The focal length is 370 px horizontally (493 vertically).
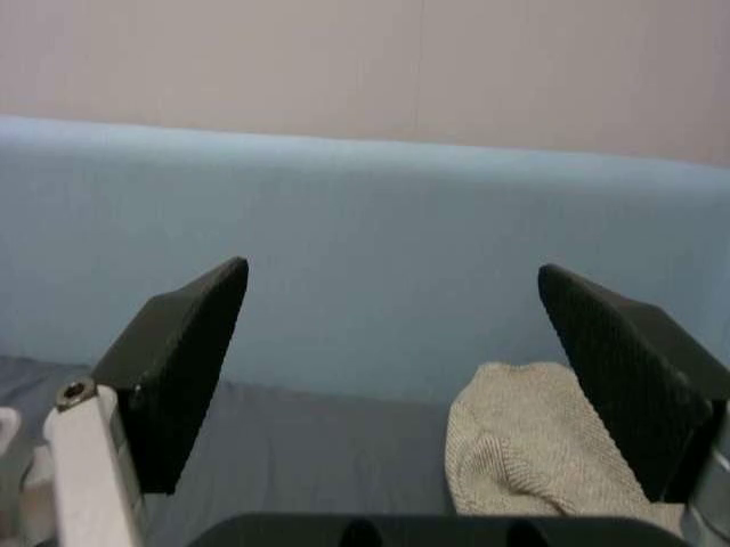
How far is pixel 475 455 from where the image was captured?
0.474 metres

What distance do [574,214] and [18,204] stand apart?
1049mm

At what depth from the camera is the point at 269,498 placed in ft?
1.629

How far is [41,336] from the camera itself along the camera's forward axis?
739 millimetres

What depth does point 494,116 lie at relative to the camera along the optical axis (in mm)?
770

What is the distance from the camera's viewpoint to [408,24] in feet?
2.421

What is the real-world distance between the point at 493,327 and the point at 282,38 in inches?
23.63

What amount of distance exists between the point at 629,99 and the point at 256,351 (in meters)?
0.843

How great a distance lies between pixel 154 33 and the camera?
0.756 metres

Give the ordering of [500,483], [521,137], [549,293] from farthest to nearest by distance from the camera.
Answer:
[521,137] → [500,483] → [549,293]

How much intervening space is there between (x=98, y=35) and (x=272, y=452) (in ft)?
2.389

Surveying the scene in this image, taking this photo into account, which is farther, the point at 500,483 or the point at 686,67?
the point at 686,67

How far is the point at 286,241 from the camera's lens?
0.702m

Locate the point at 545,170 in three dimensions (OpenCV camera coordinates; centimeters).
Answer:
(33.8, -14.5, 68.0)

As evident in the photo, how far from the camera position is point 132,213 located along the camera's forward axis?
707 mm

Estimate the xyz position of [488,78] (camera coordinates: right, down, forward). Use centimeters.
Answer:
(25.9, -30.2, 75.4)

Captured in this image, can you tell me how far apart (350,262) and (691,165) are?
65.0 centimetres

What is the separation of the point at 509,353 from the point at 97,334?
0.808m

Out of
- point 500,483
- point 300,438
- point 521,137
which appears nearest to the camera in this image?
point 500,483

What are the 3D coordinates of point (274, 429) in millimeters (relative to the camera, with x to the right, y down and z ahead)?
(-143, 188, 607)

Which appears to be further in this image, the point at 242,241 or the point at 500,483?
the point at 242,241

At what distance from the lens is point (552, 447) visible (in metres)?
0.456

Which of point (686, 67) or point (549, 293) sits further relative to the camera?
point (686, 67)
